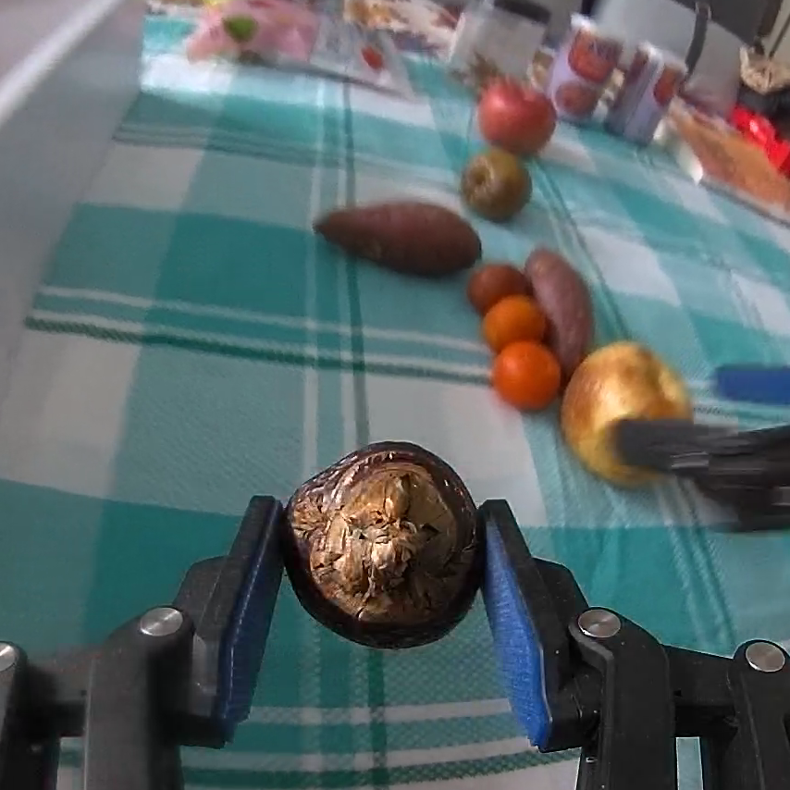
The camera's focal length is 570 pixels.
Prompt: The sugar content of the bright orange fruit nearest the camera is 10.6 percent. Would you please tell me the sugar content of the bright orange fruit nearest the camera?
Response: Its sugar content is 10.6 percent.

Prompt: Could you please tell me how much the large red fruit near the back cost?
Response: I'm sorry, but the photo doesn't show what the red fruit cost.

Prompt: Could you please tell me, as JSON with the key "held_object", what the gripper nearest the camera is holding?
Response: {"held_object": "round dark brown object with a dry, papery tan end"}

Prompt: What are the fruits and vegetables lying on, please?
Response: A green and white checked cloth

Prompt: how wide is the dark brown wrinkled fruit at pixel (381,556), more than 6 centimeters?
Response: Nope

